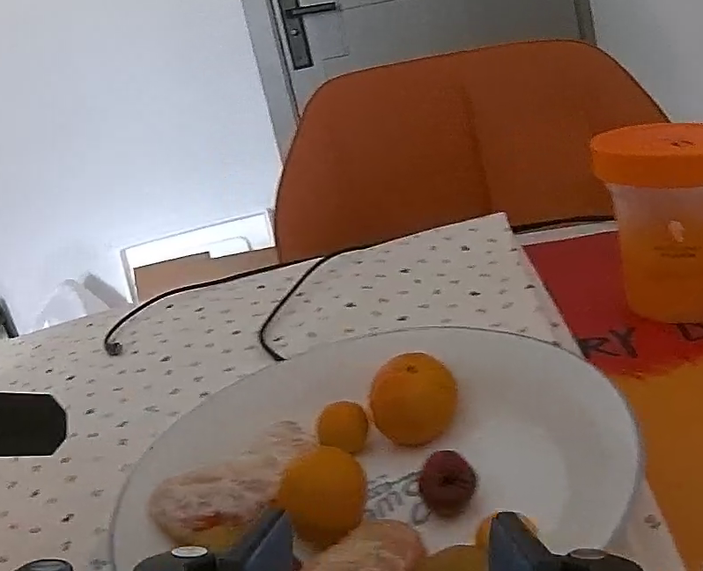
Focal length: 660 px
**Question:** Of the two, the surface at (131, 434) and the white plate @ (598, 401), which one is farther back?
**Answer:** The farther one is the surface at (131, 434).

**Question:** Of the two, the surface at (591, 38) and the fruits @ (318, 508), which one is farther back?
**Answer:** The farther one is the surface at (591, 38).

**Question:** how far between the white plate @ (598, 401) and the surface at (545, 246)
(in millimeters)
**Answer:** It's about 287 mm.

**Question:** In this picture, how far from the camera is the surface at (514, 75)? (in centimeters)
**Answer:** I'd say 72.9 cm.

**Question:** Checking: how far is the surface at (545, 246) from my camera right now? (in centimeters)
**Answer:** About 50.6 cm.

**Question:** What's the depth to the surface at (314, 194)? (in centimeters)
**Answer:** I'd say 70.8 cm.

